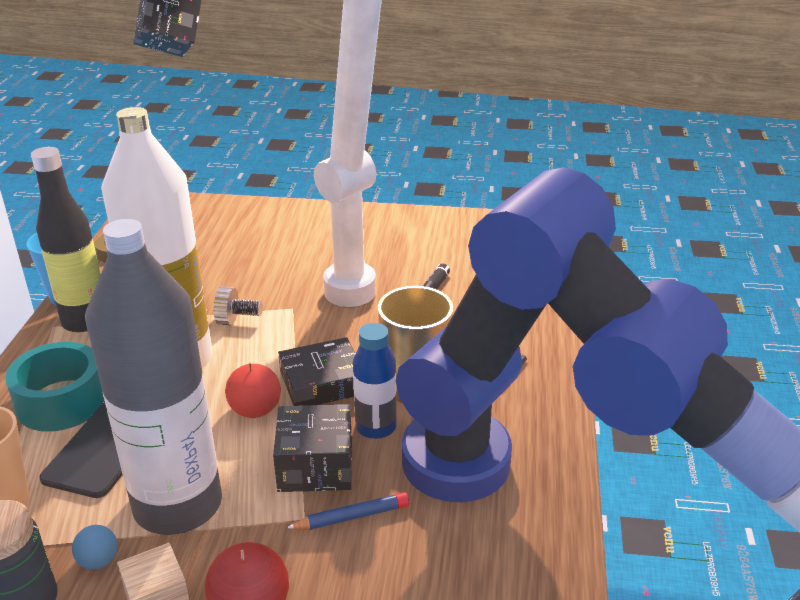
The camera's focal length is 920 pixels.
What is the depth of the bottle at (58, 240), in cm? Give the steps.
True size ≈ 5.9 cm
Edges: (40, 245), (90, 232)
Size in the image = √((90 - 40)² + (245 - 232)²) = 52 px
Depth = focal length · true size / size in the image = 920 · 5.9 / 52 = 104.4 cm
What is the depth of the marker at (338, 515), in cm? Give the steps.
True size ≈ 11.8 cm
Edges: (288, 527), (408, 499)
Size in the image = √((408 - 288)² + (527 - 499)²) = 123 px
Depth = focal length · true size / size in the image = 920 · 11.8 / 123 = 88.3 cm
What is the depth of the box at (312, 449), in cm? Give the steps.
True size ≈ 8.6 cm
Edges: (311, 405), (313, 490)
Size in the image = √((313 - 311)² + (490 - 405)²) = 85 px
Depth = focal length · true size / size in the image = 920 · 8.6 / 85 = 93.1 cm
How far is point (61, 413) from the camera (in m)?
0.989
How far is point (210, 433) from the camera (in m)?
0.864
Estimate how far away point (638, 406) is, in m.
0.673
